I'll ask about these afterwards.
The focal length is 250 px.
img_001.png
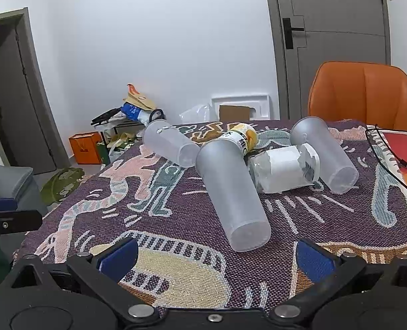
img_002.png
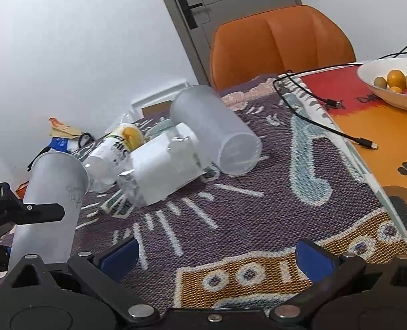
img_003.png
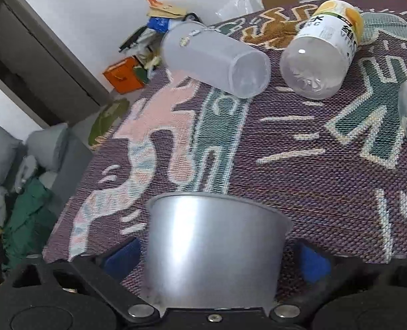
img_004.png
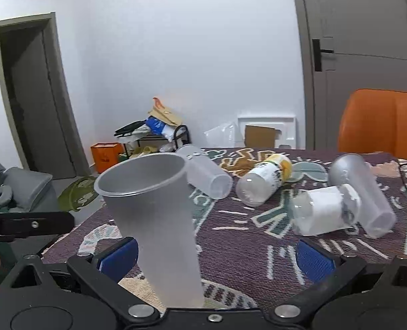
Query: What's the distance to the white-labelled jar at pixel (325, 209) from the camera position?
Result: 31.2 cm
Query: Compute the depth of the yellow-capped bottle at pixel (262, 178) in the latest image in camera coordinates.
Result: 42.8 cm
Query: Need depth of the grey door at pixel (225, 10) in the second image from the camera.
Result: 140.7 cm
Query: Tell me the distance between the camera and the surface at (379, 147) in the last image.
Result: 70.9 cm
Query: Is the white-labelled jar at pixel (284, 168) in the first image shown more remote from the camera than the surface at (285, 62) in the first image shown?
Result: nope
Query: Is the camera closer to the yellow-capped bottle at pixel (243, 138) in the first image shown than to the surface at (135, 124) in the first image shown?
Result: yep
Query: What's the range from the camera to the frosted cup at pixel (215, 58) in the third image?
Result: 24.9 cm
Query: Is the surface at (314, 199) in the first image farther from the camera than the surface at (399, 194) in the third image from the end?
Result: yep
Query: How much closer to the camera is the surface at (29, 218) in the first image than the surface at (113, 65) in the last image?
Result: 197.7 cm
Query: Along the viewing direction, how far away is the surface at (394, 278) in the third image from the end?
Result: 5.9 cm
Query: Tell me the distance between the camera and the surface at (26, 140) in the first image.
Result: 251.9 cm
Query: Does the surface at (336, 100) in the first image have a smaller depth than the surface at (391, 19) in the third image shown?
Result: nope
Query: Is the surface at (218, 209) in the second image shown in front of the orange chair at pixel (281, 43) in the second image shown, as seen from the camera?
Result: yep
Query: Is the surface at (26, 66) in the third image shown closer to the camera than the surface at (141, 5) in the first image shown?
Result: nope
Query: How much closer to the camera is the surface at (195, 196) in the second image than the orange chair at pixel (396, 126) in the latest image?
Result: 40.6 cm
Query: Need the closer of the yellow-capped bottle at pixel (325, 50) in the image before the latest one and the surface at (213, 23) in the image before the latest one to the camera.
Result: the yellow-capped bottle at pixel (325, 50) in the image before the latest one
